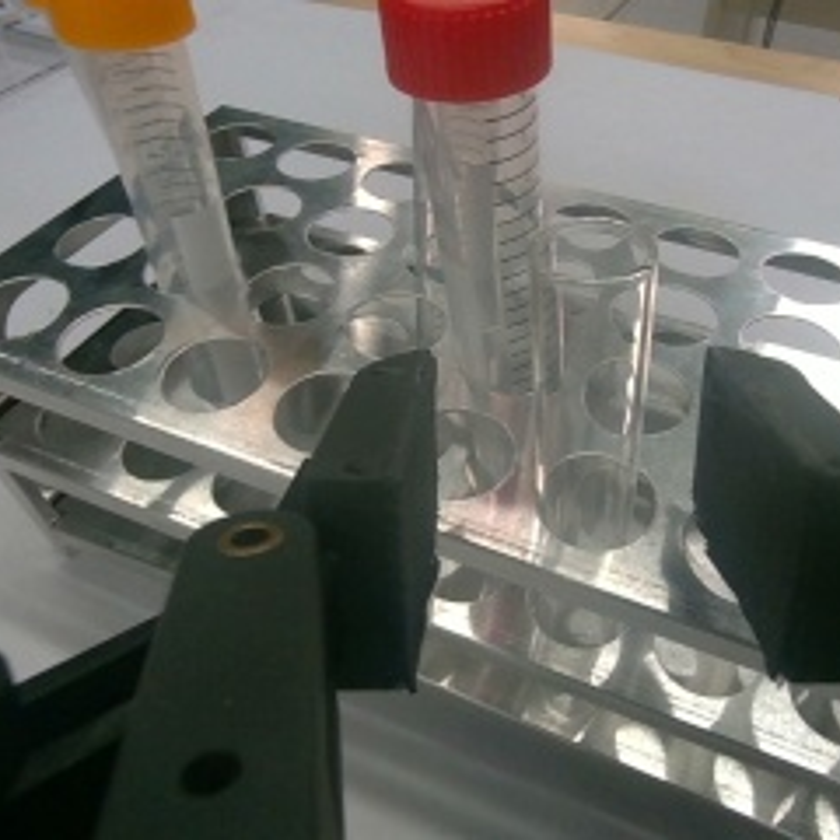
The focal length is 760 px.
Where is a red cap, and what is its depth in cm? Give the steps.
Position in the image: (467, 43)
Endpoints: (386, 50), (551, 50)
Size in pixels = 551 - 386 = 165 px
Physical size ≈ 2.0 cm
Distance from the camera = focal length * physical size / size in pixels = 760 * 2.0 / 165 = 9.2 cm
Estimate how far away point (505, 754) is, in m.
0.16
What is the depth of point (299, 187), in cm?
17.3
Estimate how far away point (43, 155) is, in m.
0.32
